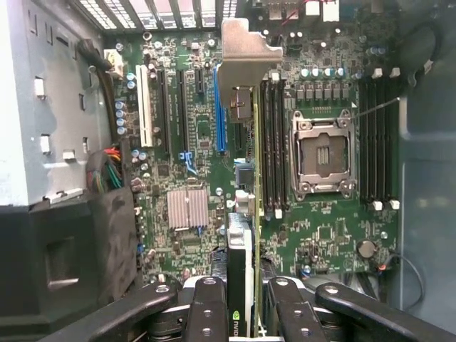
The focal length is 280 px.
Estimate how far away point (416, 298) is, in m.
0.309
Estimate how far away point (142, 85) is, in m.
0.296
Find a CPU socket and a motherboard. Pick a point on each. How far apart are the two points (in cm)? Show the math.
CPU socket: at (322, 144), depth ~ 31.8 cm
Motherboard: at (330, 204), depth ~ 32.8 cm
Offset across the image ~ 7.1 cm
Depth offset = 32.8 - 31.8 = 1.0 cm
Total distance = sqrt(offset across the image**2 + depth offset**2) = sqrt(7.1**2 + 1.0**2) = 7.2 cm
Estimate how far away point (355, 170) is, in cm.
32.5
